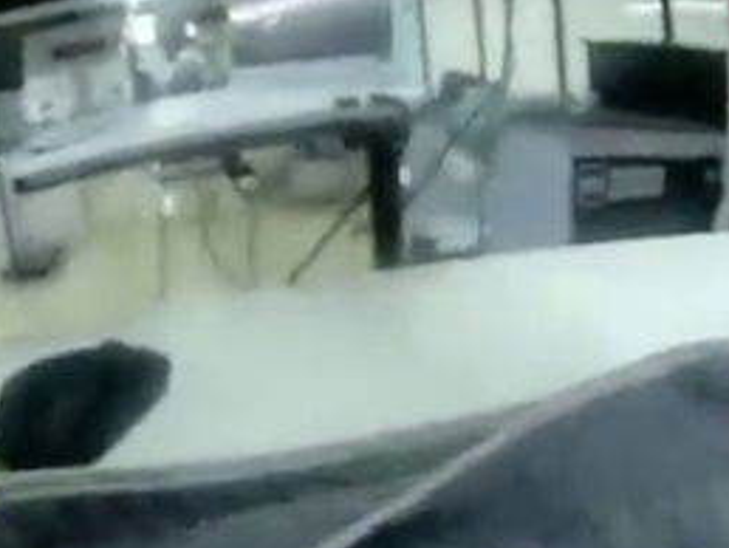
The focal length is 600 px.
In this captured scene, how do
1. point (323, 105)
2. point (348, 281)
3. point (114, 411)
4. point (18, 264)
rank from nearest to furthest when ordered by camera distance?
point (114, 411) < point (323, 105) < point (348, 281) < point (18, 264)

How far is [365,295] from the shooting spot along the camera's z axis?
15.36 inches

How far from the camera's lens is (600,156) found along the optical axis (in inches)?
77.31

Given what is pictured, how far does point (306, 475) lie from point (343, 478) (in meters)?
0.01

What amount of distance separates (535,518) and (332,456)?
0.07 metres

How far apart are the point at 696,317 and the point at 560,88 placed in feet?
12.89

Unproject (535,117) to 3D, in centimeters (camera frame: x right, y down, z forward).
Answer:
(65.0, -58.5, 212.0)

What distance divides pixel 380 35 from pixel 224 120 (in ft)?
0.41

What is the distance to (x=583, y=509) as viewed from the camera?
18.6cm

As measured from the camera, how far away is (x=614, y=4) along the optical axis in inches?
130.79

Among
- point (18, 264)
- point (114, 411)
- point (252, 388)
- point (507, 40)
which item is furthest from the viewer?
point (507, 40)

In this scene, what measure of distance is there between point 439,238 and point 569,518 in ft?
7.01

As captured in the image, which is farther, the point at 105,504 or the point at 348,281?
the point at 348,281

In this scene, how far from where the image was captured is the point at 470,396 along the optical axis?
268 millimetres

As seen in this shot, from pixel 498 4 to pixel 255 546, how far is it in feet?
15.22

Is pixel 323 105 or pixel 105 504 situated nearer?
pixel 105 504

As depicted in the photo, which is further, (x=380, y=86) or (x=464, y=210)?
(x=464, y=210)

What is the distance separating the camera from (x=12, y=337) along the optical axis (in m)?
0.34

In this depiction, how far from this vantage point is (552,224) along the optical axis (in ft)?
6.62

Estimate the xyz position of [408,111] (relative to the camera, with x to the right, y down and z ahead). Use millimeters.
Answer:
(32, -107, 387)

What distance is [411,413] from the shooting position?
0.832ft

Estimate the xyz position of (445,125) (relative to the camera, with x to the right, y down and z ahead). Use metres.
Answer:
(0.337, -0.588, 2.333)

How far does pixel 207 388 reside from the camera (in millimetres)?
277
